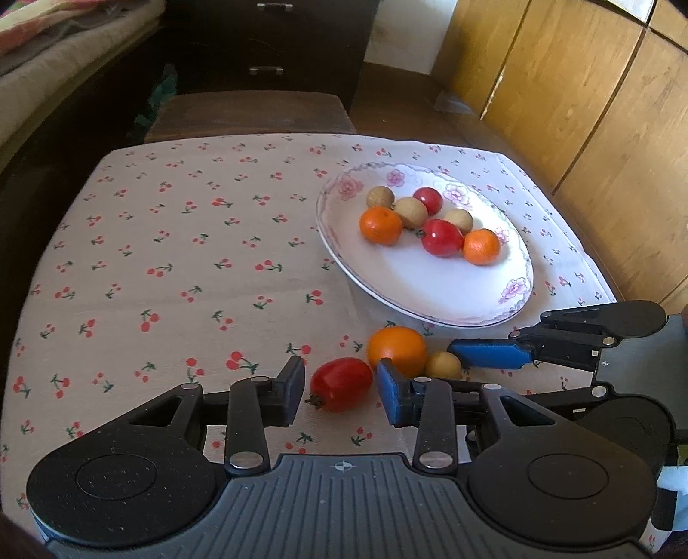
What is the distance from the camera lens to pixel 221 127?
1.109 feet

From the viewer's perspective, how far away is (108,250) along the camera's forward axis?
201 mm

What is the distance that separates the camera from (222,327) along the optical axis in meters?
0.189

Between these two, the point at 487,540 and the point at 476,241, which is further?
the point at 476,241

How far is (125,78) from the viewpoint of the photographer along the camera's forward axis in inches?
14.65

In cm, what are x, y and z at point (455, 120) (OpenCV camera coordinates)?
(43.8, -66.7, 107.4)

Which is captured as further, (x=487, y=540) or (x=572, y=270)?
(x=572, y=270)

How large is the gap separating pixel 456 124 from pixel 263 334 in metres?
1.212

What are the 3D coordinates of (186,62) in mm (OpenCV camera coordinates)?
(-416, -608, 620)

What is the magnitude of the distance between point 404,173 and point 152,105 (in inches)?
25.55

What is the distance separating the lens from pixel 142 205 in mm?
239

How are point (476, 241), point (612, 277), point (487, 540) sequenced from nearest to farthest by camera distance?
1. point (487, 540)
2. point (476, 241)
3. point (612, 277)

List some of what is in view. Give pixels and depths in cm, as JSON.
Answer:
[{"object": "red tomato", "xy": [341, 384], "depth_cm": 16.3}]

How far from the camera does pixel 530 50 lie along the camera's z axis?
631 millimetres

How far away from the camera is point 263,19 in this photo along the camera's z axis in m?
0.586

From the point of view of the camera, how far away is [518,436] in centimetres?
6.1

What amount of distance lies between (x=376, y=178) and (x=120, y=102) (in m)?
0.474

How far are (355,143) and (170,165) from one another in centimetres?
21.1
